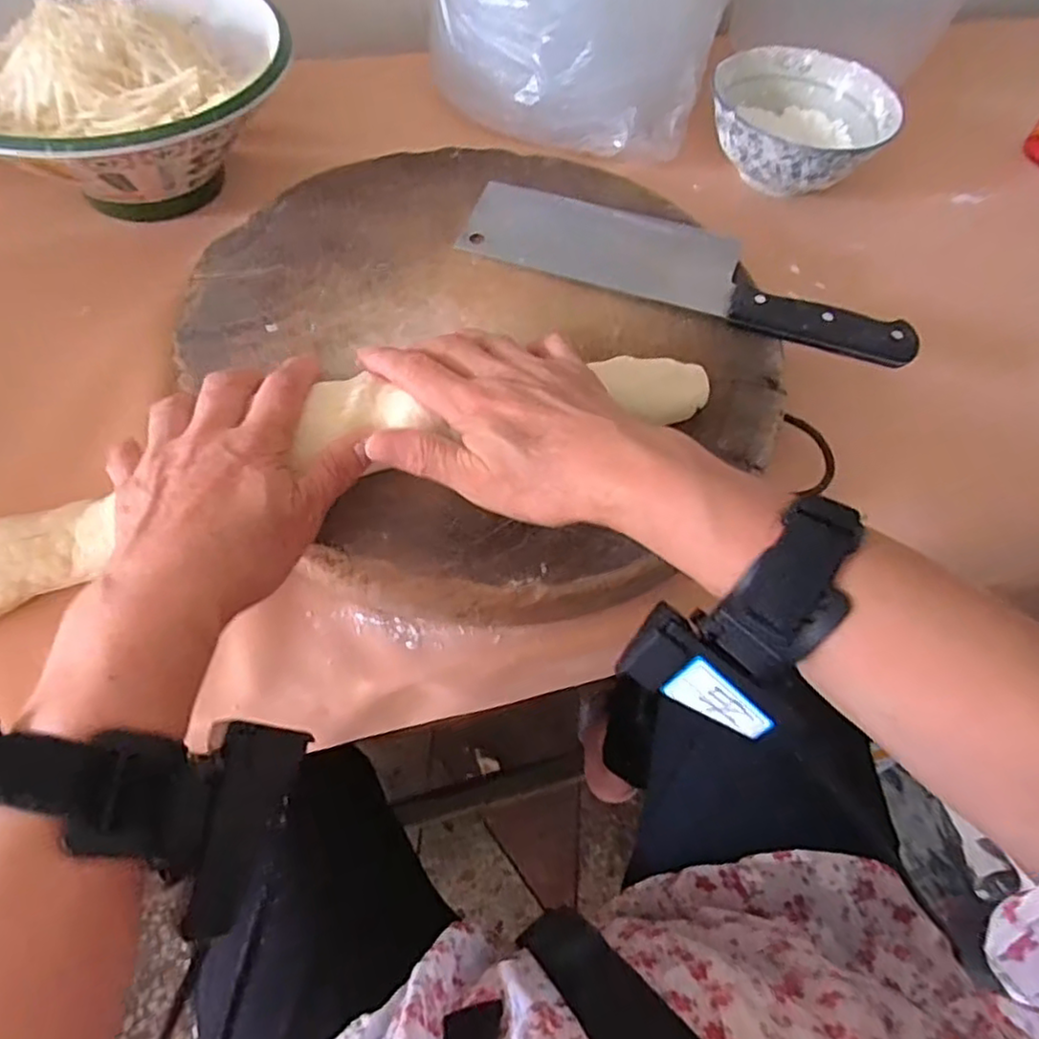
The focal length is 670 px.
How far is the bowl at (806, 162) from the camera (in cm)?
54.7
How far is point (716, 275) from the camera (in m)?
0.43
